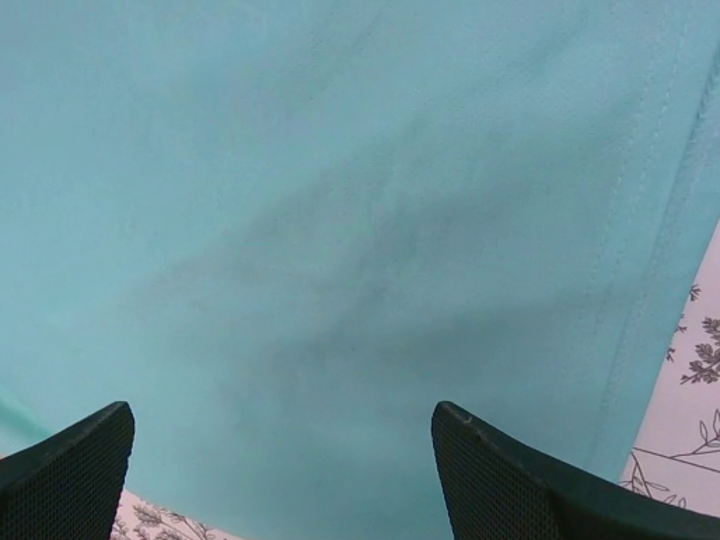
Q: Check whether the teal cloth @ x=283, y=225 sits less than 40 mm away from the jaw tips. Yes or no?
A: no
